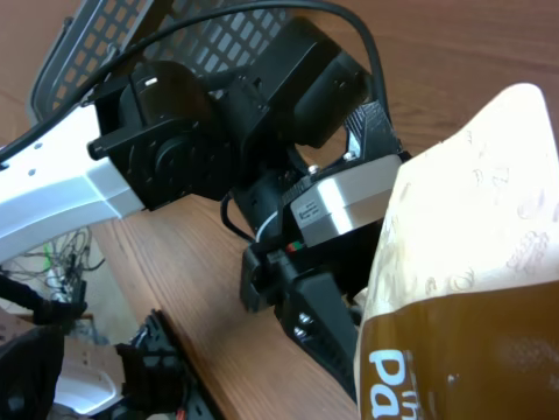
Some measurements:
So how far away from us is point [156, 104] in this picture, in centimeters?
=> The depth is 20.5 cm.
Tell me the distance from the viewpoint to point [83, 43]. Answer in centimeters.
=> Around 64.7 cm.
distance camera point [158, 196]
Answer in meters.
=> Estimated at 0.225 m.
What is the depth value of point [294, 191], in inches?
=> Looks like 7.3 in.
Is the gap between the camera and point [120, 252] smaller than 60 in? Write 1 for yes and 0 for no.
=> 1
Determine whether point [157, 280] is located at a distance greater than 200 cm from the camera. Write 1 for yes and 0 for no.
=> 0
